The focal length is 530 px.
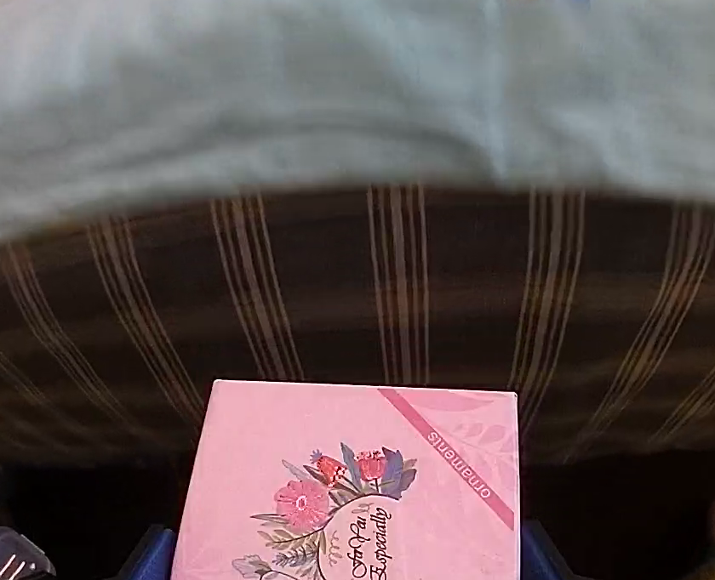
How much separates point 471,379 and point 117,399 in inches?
5.22

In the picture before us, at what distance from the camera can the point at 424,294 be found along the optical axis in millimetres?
143

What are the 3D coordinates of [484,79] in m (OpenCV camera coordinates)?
(0.031, -0.052, 0.119)

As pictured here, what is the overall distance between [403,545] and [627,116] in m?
0.114

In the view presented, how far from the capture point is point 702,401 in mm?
173

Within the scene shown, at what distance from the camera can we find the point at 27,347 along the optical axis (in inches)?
6.59

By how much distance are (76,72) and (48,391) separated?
128 mm

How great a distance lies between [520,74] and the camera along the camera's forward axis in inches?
4.62

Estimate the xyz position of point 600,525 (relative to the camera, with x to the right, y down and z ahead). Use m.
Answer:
(0.219, 0.198, 0.394)

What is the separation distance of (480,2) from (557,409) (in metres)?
0.136

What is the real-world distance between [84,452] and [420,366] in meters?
0.205

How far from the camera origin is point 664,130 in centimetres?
11.3

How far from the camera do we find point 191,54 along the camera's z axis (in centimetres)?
12.7

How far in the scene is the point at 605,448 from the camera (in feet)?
0.722

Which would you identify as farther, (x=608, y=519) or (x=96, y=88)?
(x=608, y=519)

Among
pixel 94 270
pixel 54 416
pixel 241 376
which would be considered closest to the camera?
pixel 94 270

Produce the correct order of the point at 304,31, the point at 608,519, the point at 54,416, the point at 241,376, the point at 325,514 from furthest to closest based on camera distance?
the point at 608,519, the point at 54,416, the point at 241,376, the point at 304,31, the point at 325,514

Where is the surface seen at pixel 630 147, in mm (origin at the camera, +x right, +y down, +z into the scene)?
(67, -38, 115)

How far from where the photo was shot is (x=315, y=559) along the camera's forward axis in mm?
94

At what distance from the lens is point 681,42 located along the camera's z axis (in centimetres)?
11.1

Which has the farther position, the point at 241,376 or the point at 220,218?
the point at 241,376

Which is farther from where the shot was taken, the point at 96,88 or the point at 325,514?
the point at 96,88

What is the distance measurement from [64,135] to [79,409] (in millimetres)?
119
